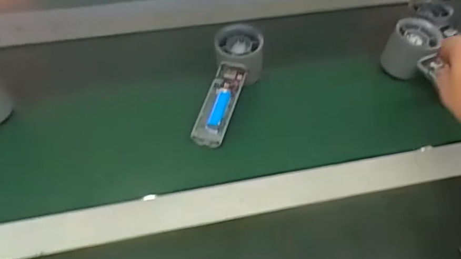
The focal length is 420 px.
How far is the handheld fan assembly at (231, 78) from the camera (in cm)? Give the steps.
Endpoints: (245, 24), (214, 148)
True size ~ 14.8 cm
Size in pixels = sqrt((245 - 214)**2 + (148 - 24)**2) = 128 px
Depth = focal length * true size / size in pixels = 420 * 14.8 / 128 = 48.6 cm
